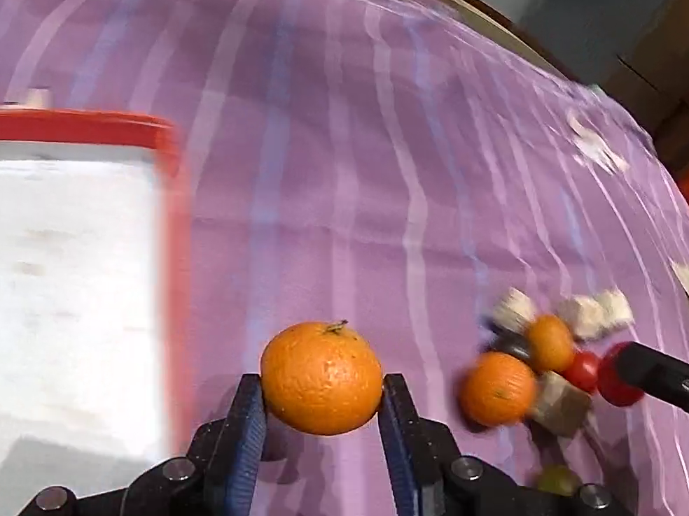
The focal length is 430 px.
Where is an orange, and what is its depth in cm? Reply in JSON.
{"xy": [323, 376], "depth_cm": 10.4}
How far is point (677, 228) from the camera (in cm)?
46.0
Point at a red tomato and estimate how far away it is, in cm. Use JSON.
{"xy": [622, 395], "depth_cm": 16.0}
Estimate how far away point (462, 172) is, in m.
0.30
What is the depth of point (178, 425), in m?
0.13
